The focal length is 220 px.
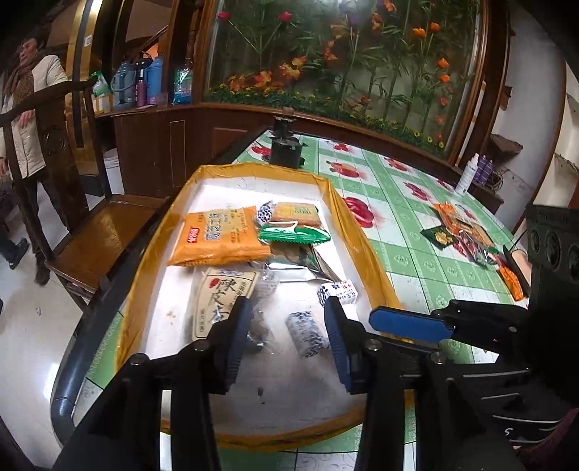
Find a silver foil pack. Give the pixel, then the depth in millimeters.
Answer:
[296,264], 196 millimeters

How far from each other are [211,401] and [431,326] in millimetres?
152

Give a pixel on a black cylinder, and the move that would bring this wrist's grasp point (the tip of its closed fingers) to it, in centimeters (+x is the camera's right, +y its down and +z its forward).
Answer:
[285, 149], offset (-0.3, -20.3, 24.1)

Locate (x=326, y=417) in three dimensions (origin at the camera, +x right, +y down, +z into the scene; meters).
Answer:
(0.027, 0.120, 0.117)

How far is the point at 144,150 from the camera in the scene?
1164 mm

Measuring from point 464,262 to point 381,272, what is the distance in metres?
0.260

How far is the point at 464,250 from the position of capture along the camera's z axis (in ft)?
1.077

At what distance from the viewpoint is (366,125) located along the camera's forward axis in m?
1.199

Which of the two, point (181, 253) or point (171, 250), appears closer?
point (181, 253)

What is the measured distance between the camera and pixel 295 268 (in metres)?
0.195

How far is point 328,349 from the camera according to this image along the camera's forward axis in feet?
0.526

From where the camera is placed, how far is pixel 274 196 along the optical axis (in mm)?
312

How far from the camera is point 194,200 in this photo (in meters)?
0.263

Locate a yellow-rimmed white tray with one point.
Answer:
[352,241]

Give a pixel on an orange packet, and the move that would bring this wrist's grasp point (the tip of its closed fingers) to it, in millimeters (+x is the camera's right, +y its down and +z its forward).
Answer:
(220, 235), offset (-55, -42, 48)

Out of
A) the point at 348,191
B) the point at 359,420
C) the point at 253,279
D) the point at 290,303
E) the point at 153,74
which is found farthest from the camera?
the point at 153,74

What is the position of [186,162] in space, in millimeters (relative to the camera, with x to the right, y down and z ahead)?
(-702, -561, 1353)

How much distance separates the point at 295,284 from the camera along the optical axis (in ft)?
0.674

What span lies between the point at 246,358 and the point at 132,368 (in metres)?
0.099

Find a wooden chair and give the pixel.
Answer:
(73, 180)

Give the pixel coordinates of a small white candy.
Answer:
(338, 291)

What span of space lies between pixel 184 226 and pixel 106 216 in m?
0.687

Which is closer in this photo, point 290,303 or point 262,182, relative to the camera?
point 290,303
